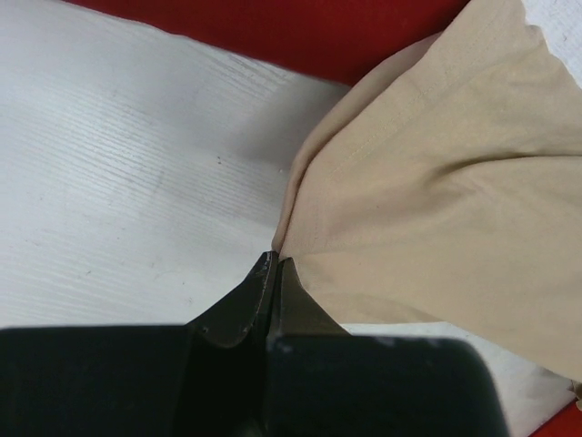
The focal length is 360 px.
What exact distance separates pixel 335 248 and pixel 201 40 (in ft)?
0.511

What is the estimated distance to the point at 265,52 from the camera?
7.26 inches

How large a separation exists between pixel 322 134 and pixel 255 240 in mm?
86

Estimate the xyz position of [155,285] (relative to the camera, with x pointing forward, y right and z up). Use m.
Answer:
(0.240, -0.090, -0.042)

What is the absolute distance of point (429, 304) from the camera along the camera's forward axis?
0.321 metres

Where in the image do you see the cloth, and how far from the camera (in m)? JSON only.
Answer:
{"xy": [427, 181], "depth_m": 0.253}

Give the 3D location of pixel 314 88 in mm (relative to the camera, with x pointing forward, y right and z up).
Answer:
(209, 15, 78)

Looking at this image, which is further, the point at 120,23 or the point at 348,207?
the point at 348,207

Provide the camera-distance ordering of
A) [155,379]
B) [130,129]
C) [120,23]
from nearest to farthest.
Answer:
1. [155,379]
2. [120,23]
3. [130,129]

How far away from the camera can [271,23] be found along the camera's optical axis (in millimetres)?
171

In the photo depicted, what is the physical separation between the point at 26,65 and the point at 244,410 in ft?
0.632

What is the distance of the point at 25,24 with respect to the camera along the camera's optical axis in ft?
0.535

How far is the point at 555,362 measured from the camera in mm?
407

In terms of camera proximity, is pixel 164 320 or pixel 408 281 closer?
pixel 164 320

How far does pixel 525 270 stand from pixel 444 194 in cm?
14.8

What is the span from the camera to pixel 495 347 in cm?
38.3

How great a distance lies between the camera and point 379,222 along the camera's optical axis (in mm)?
255

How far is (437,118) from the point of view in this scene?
0.227 m
